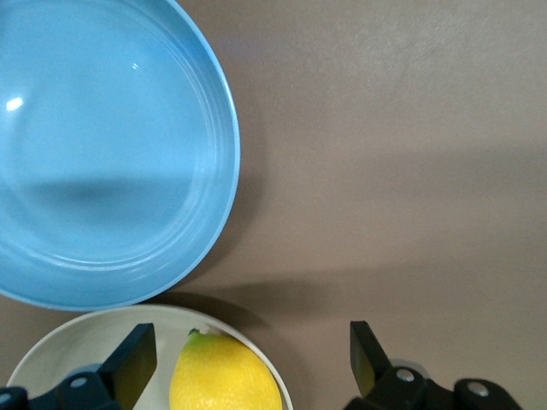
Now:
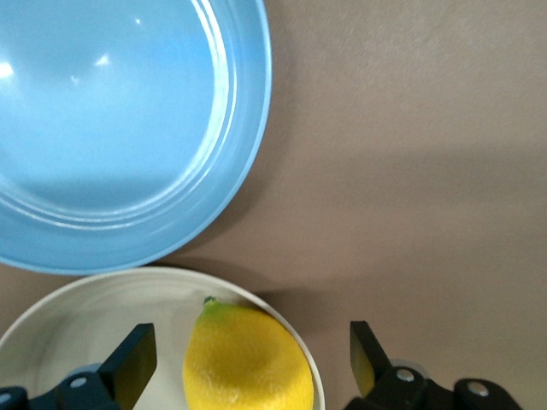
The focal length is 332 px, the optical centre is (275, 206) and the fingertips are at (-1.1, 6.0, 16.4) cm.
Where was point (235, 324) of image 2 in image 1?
[213, 354]
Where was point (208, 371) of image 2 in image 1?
[188, 394]
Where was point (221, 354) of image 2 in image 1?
[200, 380]
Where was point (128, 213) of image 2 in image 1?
[130, 256]
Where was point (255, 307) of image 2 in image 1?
[233, 339]
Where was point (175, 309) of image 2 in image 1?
[167, 339]
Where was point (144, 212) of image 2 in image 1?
[142, 255]
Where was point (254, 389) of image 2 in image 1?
out of view
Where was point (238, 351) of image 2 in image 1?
[214, 377]
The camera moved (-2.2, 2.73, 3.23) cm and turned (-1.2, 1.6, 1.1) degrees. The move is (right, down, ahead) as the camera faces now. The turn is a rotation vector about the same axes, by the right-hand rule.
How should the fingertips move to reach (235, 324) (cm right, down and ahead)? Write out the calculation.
In image 1: (213, 354)
Lens distortion: small
Without the rotation = (213, 354) rotated by (1.2, -1.6, -1.1) degrees = (207, 348)
Parallax in x = 207 − 235 = -28 px
Pixels from centre = 207 − 275 = -68 px
Depth = (focal length × move right − pixels from centre × move ahead) / parallax = (332 × (-2.2) − (-68) × 3.23) / (-28) = (-730.4 − (-219.64)) / (-28) = -510.76 / (-28) = 18.2 cm
Right of the camera = (x − centre x) × depth / focal length = (235 − 275) × 18.2 / 332 = -2.2 cm
Down from the camera = (y − centre y) × depth / focal length = (324 − 206) × 18.2 / 332 = 6.5 cm
From the fingertips = (right, down, depth) − fingertips = (-2.2, 6.5, 18.2) − (-1.1, 6.0, 16.4) = (-1.1, 0.5, 1.8) cm
Is that point where the fingertips would close? no
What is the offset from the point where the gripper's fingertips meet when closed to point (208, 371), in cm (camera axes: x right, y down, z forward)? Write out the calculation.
In image 1: (188, 394)
Lens distortion: small
Without the rotation = (188, 394) rotated by (1.2, -1.6, -1.1) degrees = (183, 388)
Parallax in x = 183 − 208 = -25 px
Pixels from centre = 183 − 275 = -92 px
Depth = (focal length × move right − pixels from centre × move ahead) / parallax = (332 × (-2.2) − (-92) × 3.23) / (-25) = (-730.4 − (-297.16)) / (-25) = -433.24 / (-25) = 17.3 cm
Right of the camera = (x − centre x) × depth / focal length = (208 − 275) × 17.3 / 332 = -3.5 cm
Down from the camera = (y − centre y) × depth / focal length = (371 − 206) × 17.3 / 332 = 8.6 cm
From the fingertips = (right, down, depth) − fingertips = (-3.5, 8.6, 17.3) − (-1.1, 6.0, 16.4) = (-2.4, 2.6, 0.9) cm
Is that point where the fingertips would close? no
